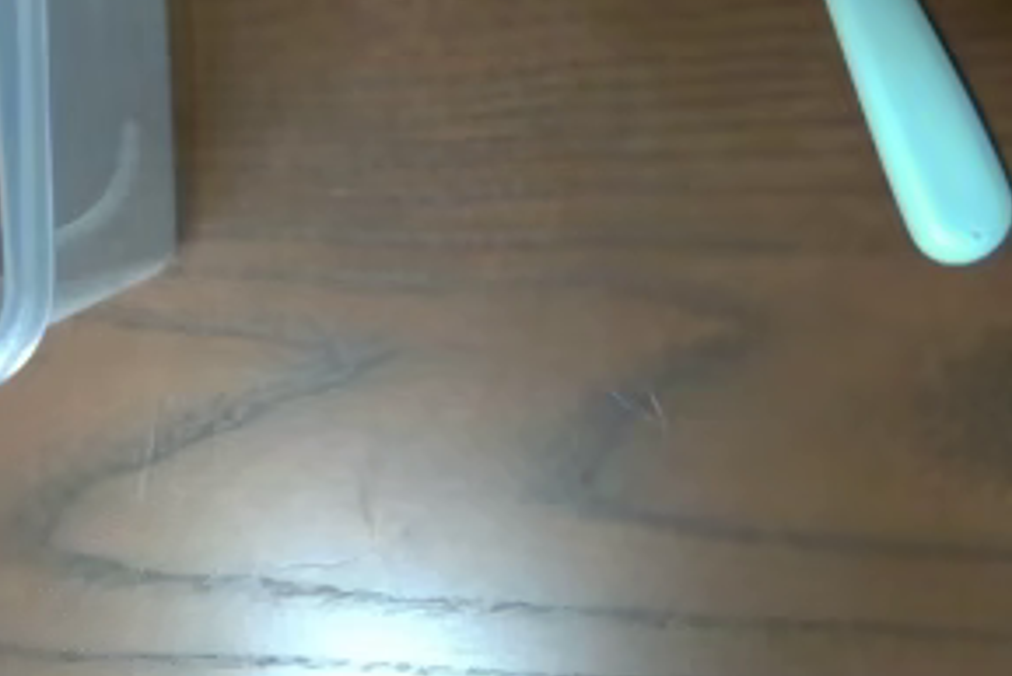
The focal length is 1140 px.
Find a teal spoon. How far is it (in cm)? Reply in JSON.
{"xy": [929, 131], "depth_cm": 23.8}
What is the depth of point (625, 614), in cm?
27.8
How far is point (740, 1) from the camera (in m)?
0.24
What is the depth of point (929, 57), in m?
0.24
